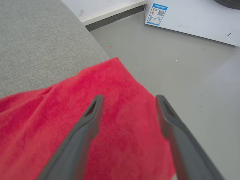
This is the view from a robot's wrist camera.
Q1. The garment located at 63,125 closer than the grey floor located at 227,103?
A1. Yes

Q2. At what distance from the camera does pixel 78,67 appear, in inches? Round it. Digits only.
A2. 7

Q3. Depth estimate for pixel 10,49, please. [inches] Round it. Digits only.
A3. 7

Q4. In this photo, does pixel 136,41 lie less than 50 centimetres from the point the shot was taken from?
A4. No

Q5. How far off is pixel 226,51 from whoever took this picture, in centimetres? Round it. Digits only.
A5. 66

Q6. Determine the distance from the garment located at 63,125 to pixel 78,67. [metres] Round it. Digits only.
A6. 0.08

